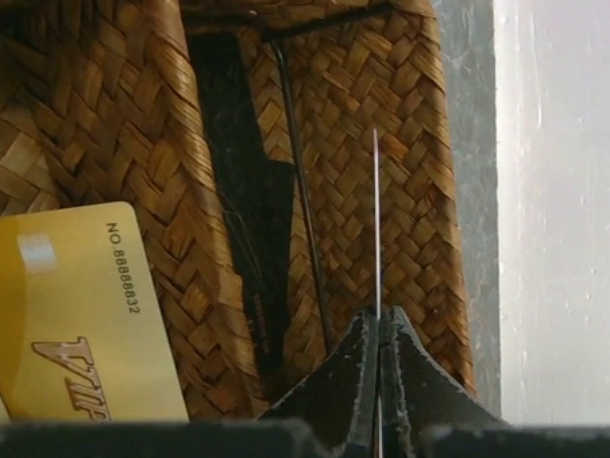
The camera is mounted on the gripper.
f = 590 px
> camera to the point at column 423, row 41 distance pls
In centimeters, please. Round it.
It's roughly 19 cm from the lens.
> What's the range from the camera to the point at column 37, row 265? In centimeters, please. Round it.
The camera is 16 cm from the point at column 37, row 265.
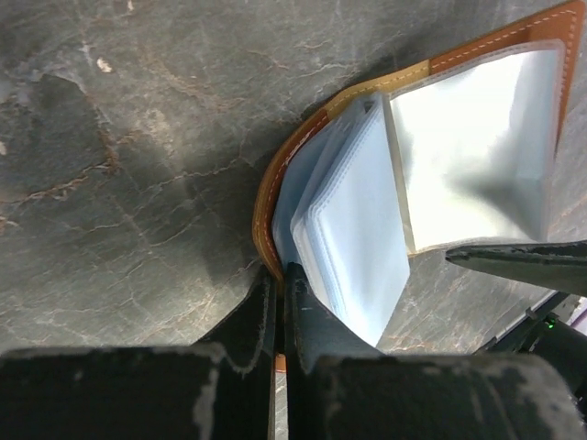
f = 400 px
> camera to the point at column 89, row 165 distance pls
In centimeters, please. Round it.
It's roughly 10 cm from the lens.
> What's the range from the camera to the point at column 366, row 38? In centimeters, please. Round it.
The camera is 14 cm from the point at column 366, row 38.
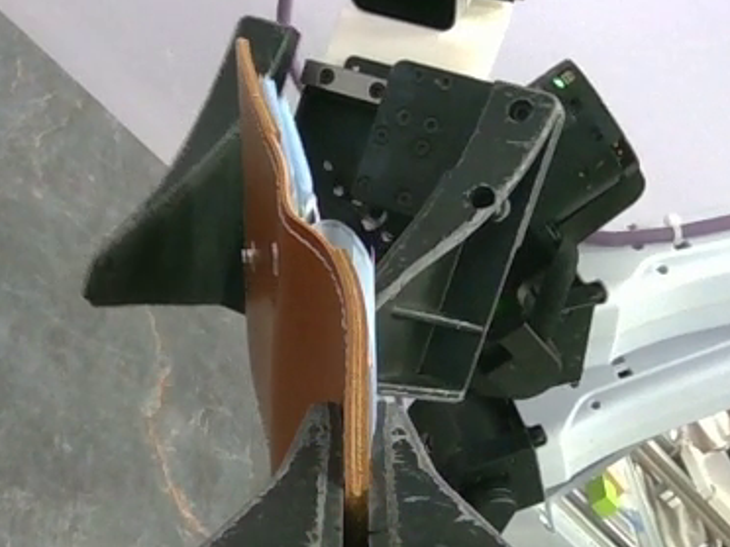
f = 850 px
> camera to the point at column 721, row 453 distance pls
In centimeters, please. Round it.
It's roughly 148 cm from the lens.
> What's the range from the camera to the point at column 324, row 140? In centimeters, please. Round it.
The camera is 31 cm from the point at column 324, row 140.
